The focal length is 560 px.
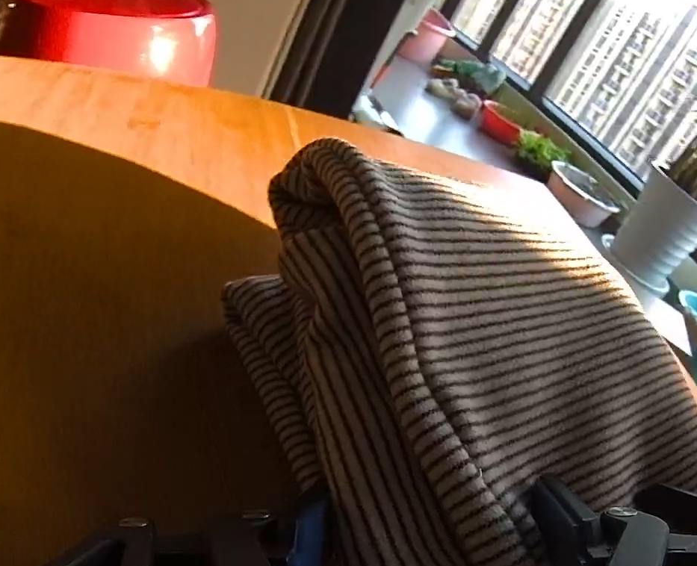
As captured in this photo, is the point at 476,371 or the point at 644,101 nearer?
the point at 476,371

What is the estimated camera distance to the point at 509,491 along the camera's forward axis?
0.12m

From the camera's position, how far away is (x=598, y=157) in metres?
2.37

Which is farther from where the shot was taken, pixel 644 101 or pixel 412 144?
pixel 644 101

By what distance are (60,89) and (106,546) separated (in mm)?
335

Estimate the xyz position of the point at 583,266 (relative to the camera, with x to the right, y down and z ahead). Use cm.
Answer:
(7.6, -0.6, 17.1)

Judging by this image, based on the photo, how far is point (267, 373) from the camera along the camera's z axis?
15.5cm

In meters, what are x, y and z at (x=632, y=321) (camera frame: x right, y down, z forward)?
(0.092, 0.011, 0.165)

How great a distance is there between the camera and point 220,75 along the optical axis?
0.77m

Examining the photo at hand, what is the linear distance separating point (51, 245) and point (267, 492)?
14.0 cm

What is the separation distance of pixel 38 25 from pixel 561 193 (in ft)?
6.68

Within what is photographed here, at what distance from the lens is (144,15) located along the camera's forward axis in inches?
16.65

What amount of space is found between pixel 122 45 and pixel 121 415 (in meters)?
0.36

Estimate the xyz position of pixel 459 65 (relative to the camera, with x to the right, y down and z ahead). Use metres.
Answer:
(0.615, -1.309, 3.118)

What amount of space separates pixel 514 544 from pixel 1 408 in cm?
15.7

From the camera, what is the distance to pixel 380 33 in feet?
4.38

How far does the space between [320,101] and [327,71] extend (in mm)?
91

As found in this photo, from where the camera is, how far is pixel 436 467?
0.12m

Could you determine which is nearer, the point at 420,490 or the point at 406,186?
the point at 420,490

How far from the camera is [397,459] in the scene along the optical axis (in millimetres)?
125

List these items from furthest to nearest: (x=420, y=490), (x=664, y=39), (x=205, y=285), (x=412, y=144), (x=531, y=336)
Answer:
1. (x=664, y=39)
2. (x=412, y=144)
3. (x=205, y=285)
4. (x=531, y=336)
5. (x=420, y=490)

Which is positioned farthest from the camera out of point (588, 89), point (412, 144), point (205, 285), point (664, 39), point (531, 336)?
point (588, 89)

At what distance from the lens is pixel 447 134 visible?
2355 mm
